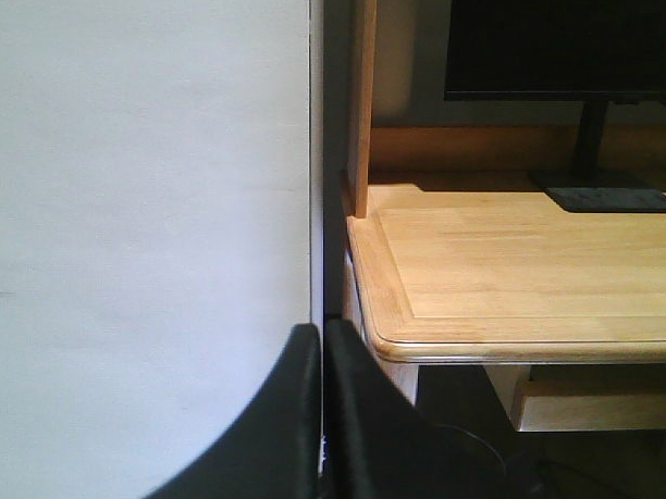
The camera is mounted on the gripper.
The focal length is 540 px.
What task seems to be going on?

No clear task is visible; the gripper is simply facing a pale upright surface and a wooden desk.

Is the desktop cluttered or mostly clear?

The visible part of the desktop is mostly clear.

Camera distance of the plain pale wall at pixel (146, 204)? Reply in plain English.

Approximately 74.9 cm.

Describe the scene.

A large pale upright surface fills the left side, with a wooden desk to its right. A dark screen on a black stand sits on the desk, and the floor area below is in shadow. Dark, blurry gripper parts reach in from the bottom of the view.

